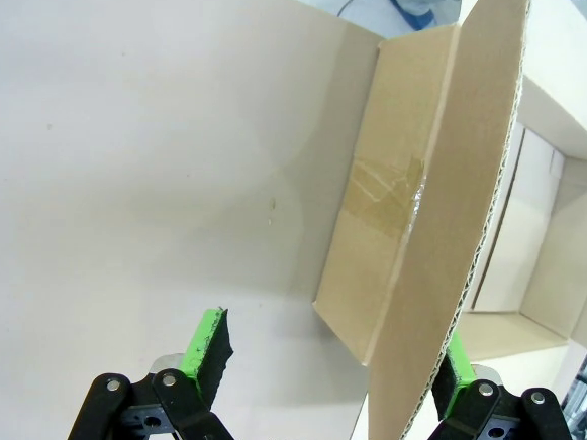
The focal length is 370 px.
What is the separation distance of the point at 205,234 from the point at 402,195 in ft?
0.51

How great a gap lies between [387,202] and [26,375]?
1.169 feet

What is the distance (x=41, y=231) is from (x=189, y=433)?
0.25m

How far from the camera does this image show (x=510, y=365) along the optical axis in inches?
12.62

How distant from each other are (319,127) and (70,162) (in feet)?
0.67

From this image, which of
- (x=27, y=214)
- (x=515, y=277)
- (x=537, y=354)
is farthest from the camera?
(x=515, y=277)

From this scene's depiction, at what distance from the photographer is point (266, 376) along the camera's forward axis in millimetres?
341

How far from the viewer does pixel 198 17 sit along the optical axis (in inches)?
9.75

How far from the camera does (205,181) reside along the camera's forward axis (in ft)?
0.92

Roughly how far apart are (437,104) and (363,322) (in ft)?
0.52

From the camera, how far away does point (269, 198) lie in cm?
30.1

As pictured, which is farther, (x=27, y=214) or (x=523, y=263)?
(x=523, y=263)

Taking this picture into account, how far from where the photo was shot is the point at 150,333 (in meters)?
0.29

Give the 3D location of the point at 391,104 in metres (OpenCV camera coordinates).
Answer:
(0.075, -0.090, 0.267)

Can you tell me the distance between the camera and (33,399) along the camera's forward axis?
0.27 meters

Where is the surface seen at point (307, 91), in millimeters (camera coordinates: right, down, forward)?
(11, -106, 290)

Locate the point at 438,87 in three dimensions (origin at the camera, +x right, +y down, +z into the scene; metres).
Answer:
(0.094, -0.087, 0.215)

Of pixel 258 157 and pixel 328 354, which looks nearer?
pixel 258 157

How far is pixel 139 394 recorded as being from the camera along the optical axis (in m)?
0.09

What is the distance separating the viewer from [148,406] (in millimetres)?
86

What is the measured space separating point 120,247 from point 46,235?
0.210 feet

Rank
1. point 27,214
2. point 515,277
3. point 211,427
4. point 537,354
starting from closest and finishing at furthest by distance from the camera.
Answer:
point 211,427
point 27,214
point 537,354
point 515,277

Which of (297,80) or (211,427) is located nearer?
(211,427)
